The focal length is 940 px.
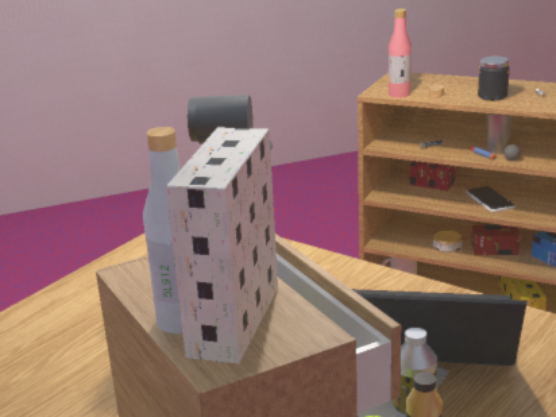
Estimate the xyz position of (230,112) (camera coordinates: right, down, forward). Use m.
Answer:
(-0.082, -0.163, 1.612)

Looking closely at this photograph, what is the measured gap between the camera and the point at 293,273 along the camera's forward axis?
1.232 metres

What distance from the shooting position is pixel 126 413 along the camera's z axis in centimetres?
125.5

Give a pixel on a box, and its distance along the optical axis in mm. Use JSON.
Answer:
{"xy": [224, 242], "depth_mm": 933}

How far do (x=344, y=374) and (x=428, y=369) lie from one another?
377 mm

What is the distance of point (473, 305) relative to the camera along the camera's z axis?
1.401 metres

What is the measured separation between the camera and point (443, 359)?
1.560 meters

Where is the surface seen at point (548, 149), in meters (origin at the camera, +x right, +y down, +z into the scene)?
(0.740, -0.160, 2.657)

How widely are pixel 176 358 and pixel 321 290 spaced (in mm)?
247

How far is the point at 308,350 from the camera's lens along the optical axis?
101.1cm

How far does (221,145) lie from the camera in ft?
3.340

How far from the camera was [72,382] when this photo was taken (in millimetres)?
1557

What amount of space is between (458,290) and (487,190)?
3.491 feet

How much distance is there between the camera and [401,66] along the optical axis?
2606 millimetres
